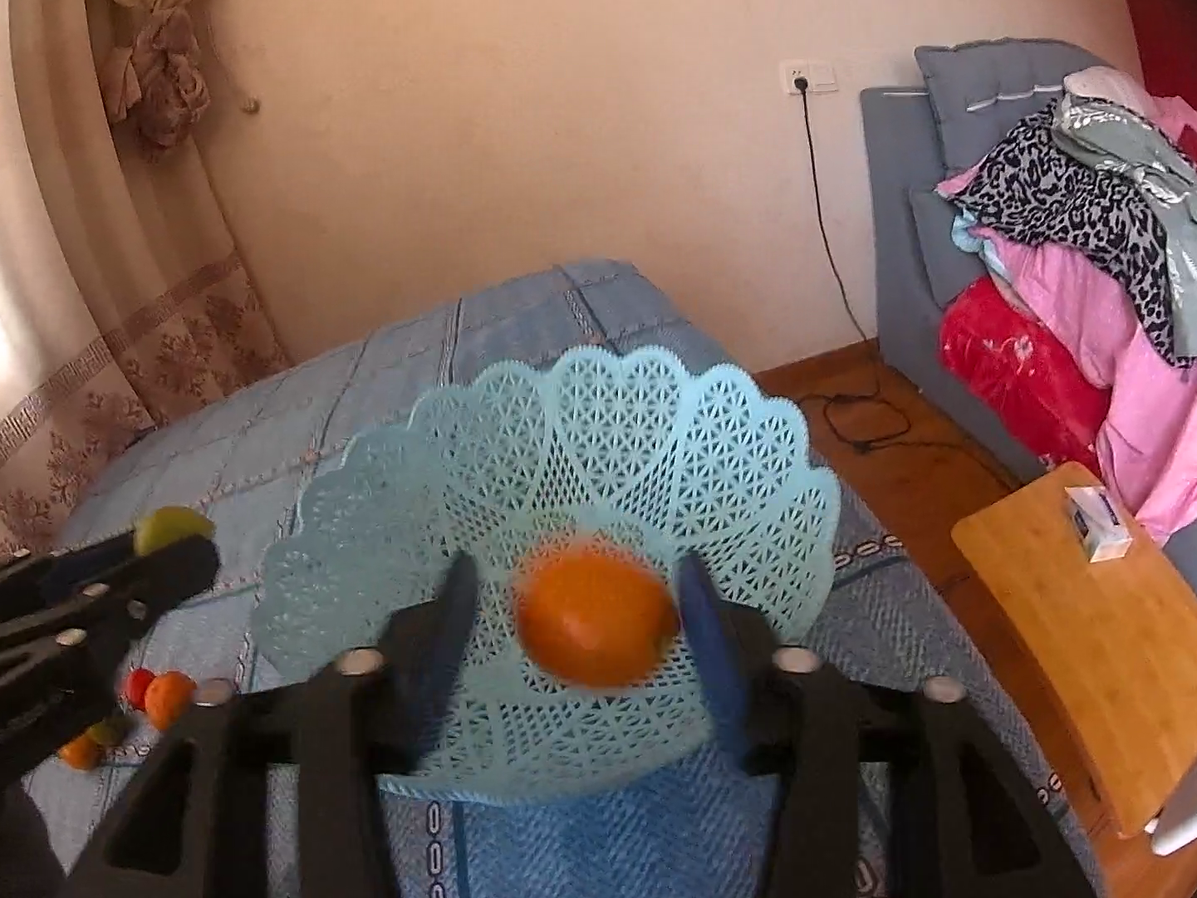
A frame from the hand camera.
Prompt: Spin the picture half a turn in its own plane. Which side of the green fruit @ <172, 528> is the orange @ <596, 619> on then, right or left? Format: JSON
Response: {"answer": "left"}

Prompt: If you packed items into a bag while scanning the picture left to right, would the green fruit @ <172, 528> go in after the orange @ <596, 619>? Format: JSON
Response: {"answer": "no"}

